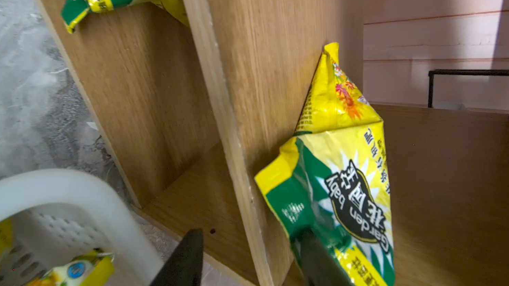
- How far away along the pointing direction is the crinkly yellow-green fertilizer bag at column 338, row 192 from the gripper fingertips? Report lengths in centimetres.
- approx. 2.6cm
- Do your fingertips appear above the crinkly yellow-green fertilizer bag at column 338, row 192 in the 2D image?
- no
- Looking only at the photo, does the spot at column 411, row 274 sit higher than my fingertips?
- no
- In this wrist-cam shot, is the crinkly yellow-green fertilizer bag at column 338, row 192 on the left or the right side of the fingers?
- right
